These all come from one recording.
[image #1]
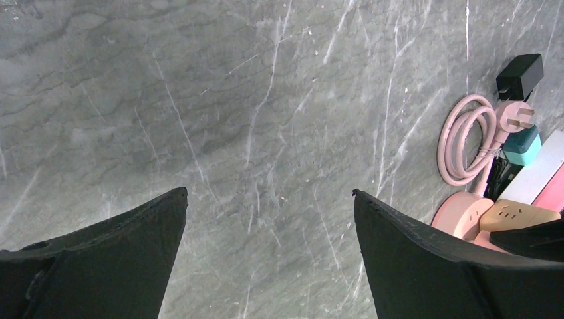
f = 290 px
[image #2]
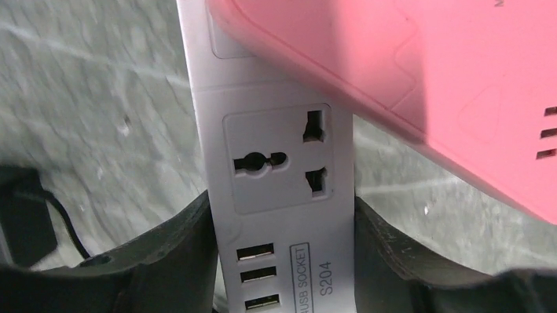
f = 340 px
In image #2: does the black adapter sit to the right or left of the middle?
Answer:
left
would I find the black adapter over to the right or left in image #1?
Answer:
right
